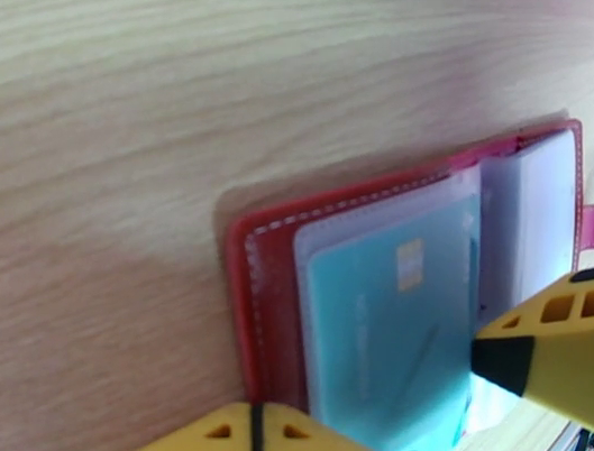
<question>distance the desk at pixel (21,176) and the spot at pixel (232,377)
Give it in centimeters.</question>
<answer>Approx. 5.6 cm</answer>
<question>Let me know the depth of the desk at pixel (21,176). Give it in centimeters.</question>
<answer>Approx. 6.3 cm</answer>
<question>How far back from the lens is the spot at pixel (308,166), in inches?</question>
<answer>Approx. 3.7 in</answer>
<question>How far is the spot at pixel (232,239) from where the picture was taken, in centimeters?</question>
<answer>Approx. 8.4 cm</answer>
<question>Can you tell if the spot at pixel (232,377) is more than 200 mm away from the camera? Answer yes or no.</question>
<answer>No</answer>
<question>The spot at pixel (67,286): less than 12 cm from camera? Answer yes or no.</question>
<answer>Yes</answer>
